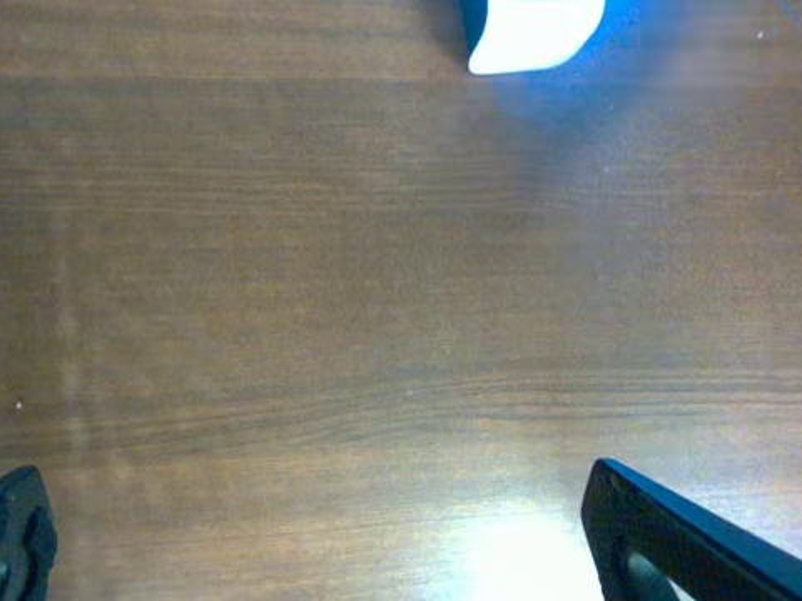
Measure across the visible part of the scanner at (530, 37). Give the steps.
Real size ~ 9.1 cm
Edges: (466, 37), (590, 37)
Apparent size = 590 - 466 = 124 px
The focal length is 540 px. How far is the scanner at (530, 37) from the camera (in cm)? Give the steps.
Depth = focal length * real size / apparent size = 540 * 9.1 / 124 = 39.6 cm
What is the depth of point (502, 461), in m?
0.41
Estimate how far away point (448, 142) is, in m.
0.43
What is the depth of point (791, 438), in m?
0.45
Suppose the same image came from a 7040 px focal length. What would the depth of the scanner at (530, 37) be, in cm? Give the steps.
Depth = focal length * real size / apparent size = 7040 * 9.1 / 124 = 516.6 cm
